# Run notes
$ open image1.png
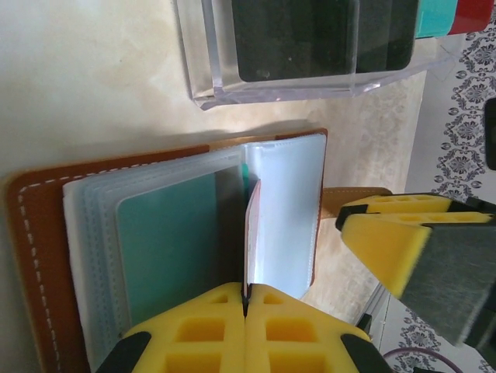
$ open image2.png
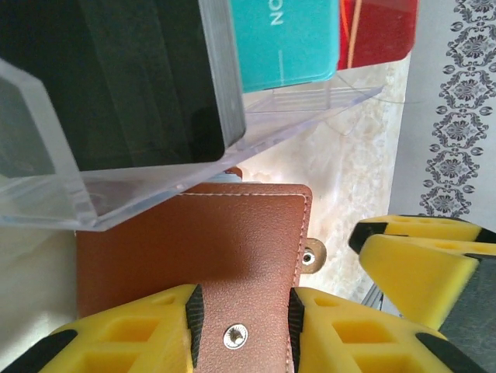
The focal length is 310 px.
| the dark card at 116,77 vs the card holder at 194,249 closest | The dark card |
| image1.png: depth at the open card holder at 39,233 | 0.065m |
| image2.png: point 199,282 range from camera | 0.096m |
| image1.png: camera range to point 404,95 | 0.379m |
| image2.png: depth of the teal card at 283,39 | 0.069m |
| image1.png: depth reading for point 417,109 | 0.471m |
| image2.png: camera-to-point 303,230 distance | 0.109m |
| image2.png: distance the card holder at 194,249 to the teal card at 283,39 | 0.063m |
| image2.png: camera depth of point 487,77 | 0.445m |
